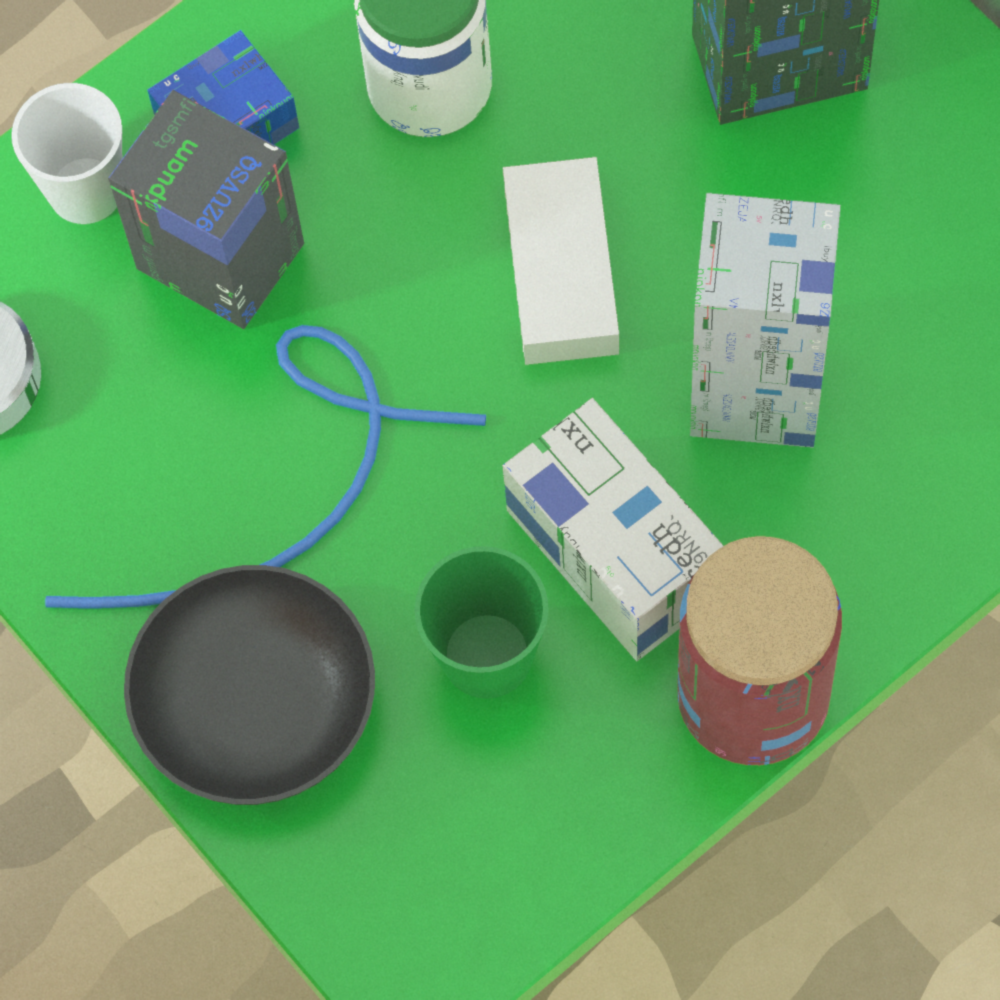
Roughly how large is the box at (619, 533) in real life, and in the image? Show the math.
Actual size ≈ 12.4 cm
Endpoints: (538, 439), (680, 604)
Size in the image = √((680 - 538)² + (604 - 439)²) = 218 px
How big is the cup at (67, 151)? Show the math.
Actual size ≈ 8.6 cm
Endpoints: (67, 83), (67, 219)
Size in the image = 219 - 83 = 136 px
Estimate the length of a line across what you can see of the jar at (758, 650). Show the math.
Actual size ≈ 8.4 cm
Endpoints: (679, 648), (837, 653)
Size in the image = √((837 - 679)² + (653 - 648)²) = 158 px
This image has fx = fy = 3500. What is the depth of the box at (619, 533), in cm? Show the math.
Distance = focal length · actual size / size in the image = 3500 · 12.4 / 218 = 199.1 cm
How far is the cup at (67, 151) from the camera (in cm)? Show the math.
Distance = focal length · actual size / size in the image = 3500 · 8.6 / 136 = 221.3 cm
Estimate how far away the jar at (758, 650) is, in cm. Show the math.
Distance = focal length · actual size / size in the image = 3500 · 8.4 / 158 = 186.1 cm
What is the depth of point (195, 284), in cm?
207.9
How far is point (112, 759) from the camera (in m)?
2.71
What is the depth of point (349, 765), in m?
2.00
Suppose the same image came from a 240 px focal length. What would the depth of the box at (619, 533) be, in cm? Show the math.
Distance = focal length · actual size / size in the image = 240 · 12.4 / 218 = 13.7 cm
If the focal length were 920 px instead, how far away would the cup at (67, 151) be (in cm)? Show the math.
Distance = focal length · actual size / size in the image = 920 · 8.6 / 136 = 58.2 cm
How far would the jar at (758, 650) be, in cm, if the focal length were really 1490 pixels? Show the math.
Distance = focal length · actual size / size in the image = 1490 · 8.4 / 158 = 79.2 cm
